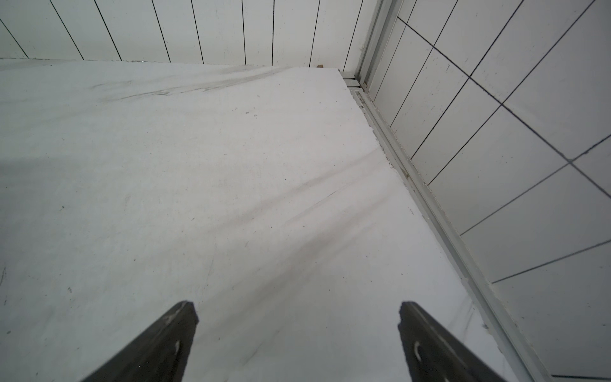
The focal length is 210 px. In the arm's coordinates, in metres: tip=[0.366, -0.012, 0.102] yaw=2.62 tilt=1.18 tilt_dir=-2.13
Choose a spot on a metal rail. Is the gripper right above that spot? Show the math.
Metal rail: pixel (425, 195)
Going straight down, the gripper lands at: (286, 344)
Offset right in the image ≈ 0.191 m
Offset up in the image ≈ 0.172 m
Image right, in the arm's axes = (cos(yaw), sin(yaw)) = (cos(2.62), sin(2.62)) = (-0.867, 0.498)
Image up, in the arm's axes = (-sin(yaw), cos(yaw)) = (-0.498, -0.867)
Move = offset right × image right + offset up × image up = 0.191 × (-0.867, 0.498) + 0.172 × (-0.498, -0.867) = (-0.251, -0.054) m
Target = tip + move = (0.366, -0.012) + (-0.251, -0.054) = (0.115, -0.066) m
Distance to move = √((-0.251)² + (-0.054)²) = 0.257 m
Lined up (within 0.02 m)? 0.257 ≥ 0.02, so no
